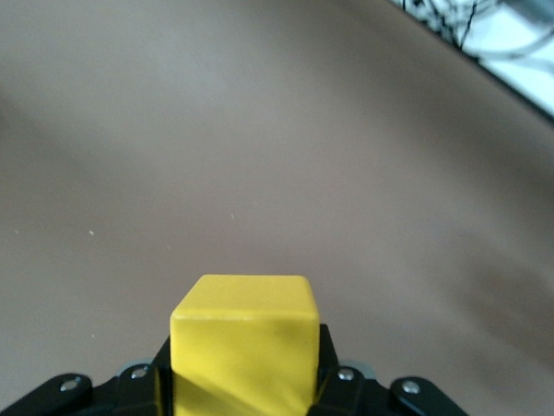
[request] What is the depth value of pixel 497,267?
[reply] It's roughly 476 mm from the lens.
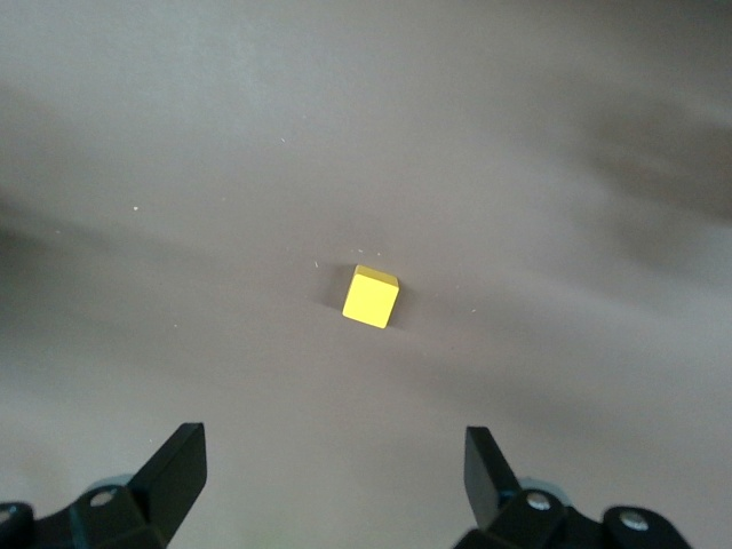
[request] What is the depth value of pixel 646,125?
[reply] It's roughly 467 mm from the lens.
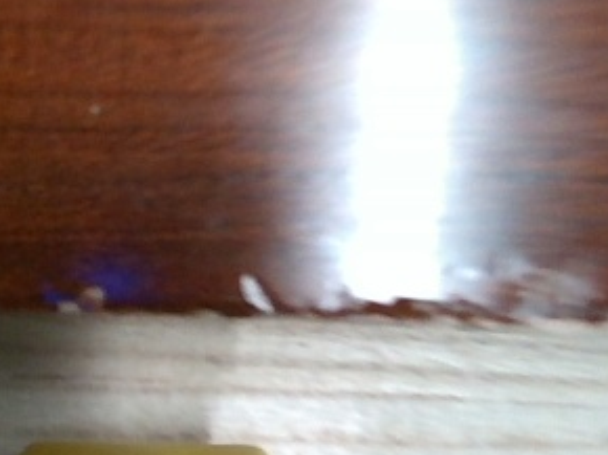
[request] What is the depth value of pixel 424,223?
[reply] It's roughly 112 mm from the lens.
